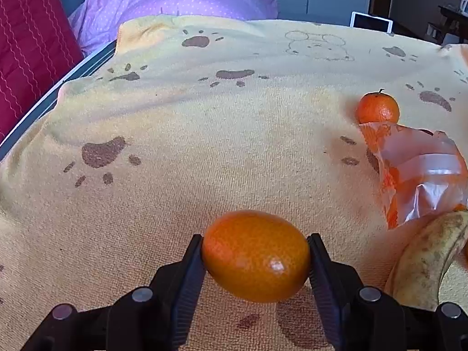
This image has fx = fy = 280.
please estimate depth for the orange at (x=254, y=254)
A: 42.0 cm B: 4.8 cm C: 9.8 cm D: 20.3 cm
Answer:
C
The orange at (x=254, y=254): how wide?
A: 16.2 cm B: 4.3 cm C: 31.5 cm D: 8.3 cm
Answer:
B
